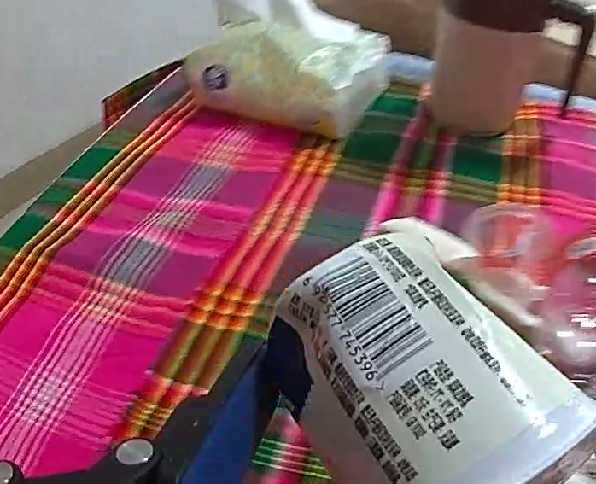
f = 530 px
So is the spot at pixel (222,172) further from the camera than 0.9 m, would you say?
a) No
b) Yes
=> a) No
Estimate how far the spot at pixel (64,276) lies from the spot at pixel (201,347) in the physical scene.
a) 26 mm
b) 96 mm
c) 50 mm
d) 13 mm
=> b) 96 mm
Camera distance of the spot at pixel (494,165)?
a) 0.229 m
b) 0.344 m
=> b) 0.344 m
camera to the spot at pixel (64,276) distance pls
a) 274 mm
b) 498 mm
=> a) 274 mm
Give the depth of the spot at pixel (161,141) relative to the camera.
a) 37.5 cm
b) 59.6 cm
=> a) 37.5 cm
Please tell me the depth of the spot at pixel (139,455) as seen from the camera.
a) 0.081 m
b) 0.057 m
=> a) 0.081 m
